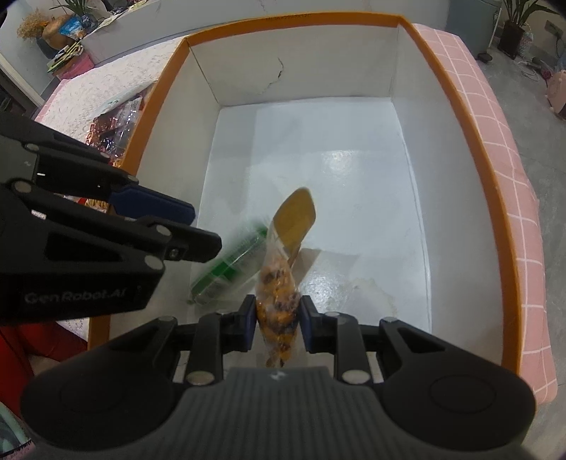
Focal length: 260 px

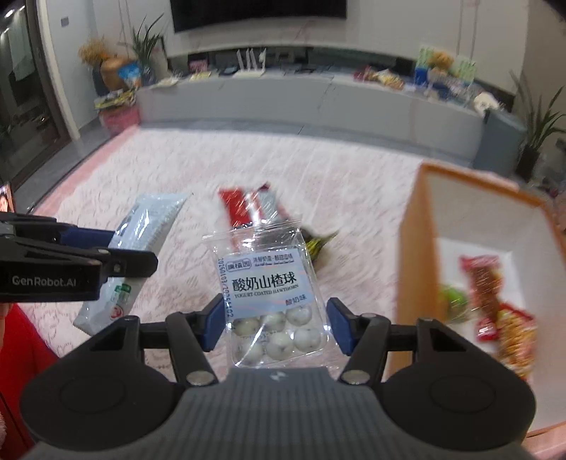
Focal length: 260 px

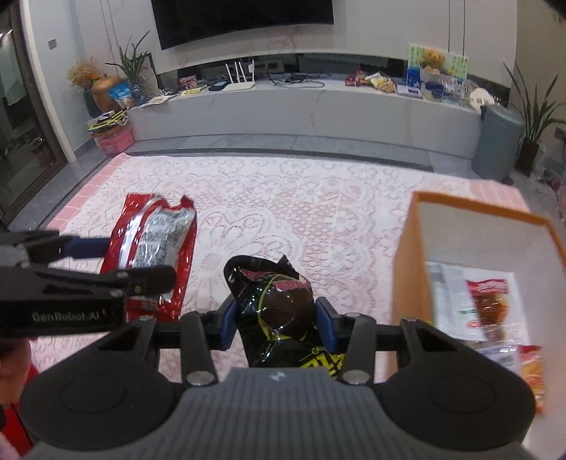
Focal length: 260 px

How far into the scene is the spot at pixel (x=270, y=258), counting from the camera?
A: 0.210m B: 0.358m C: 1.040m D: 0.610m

B

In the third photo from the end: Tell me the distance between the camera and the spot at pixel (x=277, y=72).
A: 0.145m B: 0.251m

B

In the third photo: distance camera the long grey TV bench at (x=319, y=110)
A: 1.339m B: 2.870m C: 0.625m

A

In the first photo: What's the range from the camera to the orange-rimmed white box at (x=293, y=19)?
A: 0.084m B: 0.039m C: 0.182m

C

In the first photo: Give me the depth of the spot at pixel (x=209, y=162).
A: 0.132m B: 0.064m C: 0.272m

C

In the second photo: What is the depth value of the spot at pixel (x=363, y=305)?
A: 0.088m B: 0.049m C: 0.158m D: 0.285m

D

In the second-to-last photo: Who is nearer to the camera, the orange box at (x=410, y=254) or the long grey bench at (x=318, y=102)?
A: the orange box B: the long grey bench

A

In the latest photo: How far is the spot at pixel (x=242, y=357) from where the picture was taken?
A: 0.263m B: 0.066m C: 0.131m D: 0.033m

A

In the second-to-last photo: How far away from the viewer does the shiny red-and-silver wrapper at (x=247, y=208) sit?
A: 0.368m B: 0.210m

A

